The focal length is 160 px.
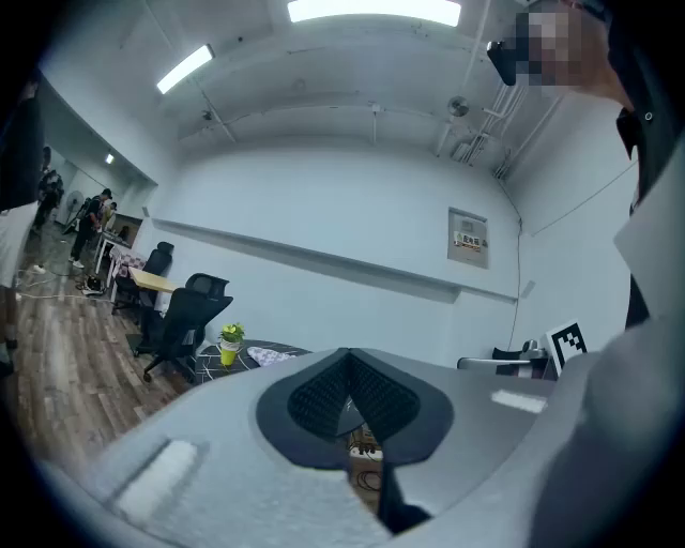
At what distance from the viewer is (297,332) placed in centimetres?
134.3

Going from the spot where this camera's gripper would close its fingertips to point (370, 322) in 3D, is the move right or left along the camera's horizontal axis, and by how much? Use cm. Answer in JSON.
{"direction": "right", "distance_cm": 20.7}

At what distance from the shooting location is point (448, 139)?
1.40 m

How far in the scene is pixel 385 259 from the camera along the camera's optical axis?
1.29 m

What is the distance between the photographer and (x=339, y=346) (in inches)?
50.67

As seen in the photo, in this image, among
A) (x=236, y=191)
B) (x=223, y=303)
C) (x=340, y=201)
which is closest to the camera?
(x=223, y=303)

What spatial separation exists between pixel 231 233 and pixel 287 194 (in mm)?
740

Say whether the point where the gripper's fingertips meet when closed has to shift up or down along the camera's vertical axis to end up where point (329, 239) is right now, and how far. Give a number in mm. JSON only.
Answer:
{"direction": "up", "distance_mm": 312}

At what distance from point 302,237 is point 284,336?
911mm

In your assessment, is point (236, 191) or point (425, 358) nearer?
point (425, 358)

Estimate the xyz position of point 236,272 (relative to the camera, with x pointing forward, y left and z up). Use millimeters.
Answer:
(1546, 1171, -34)

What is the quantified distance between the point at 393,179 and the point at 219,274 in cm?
213.6

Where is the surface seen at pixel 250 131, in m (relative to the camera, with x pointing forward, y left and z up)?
(1.796, 1.428, 2.097)

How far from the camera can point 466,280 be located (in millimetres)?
1184

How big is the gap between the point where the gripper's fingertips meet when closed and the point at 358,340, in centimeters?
130.3

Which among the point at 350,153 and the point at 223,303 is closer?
the point at 223,303

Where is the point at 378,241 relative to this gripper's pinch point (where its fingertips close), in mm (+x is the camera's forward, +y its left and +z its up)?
(1221, -269, 288)

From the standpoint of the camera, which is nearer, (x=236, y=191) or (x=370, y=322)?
(x=370, y=322)

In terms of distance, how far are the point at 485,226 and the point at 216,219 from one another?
2960 millimetres

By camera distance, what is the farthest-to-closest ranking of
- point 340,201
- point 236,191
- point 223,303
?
1. point 236,191
2. point 340,201
3. point 223,303

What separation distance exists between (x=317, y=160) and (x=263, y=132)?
1.19 m

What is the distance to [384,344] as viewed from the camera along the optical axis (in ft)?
4.15

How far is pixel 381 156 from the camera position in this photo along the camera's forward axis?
158.8cm

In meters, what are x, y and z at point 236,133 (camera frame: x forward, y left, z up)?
(1.822, 1.740, 2.171)

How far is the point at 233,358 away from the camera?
0.54 m

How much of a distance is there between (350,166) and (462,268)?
1502 millimetres

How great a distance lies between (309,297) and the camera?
141.6 centimetres
